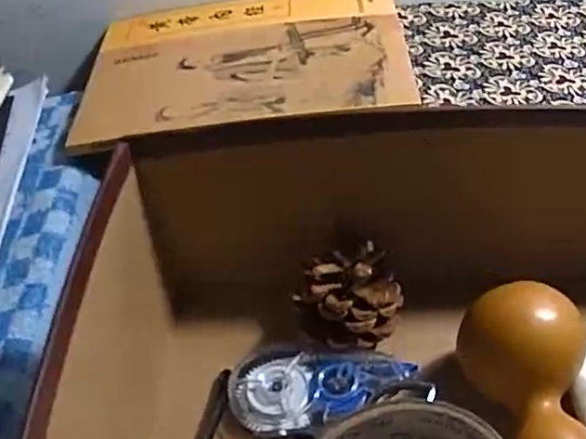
<question>If you convert top-origin pixel y to y-up coordinates using y' = height - y, which has the smaller y', the correction tape dispenser or the pine cone?</question>
<answer>the correction tape dispenser</answer>
<question>Reading the photo row by row from the bottom, which of the pine cone or the correction tape dispenser would you reach first?</question>
<answer>the correction tape dispenser</answer>
